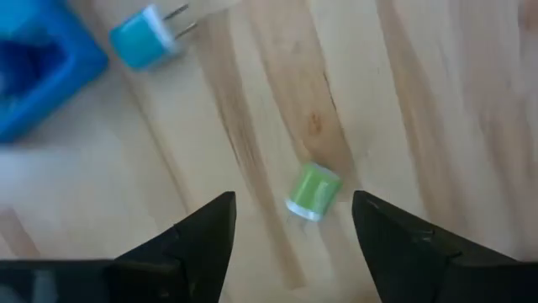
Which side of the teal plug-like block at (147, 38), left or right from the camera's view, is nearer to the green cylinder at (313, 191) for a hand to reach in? right
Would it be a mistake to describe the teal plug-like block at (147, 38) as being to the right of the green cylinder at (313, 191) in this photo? yes
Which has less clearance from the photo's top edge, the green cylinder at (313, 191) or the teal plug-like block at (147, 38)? the teal plug-like block
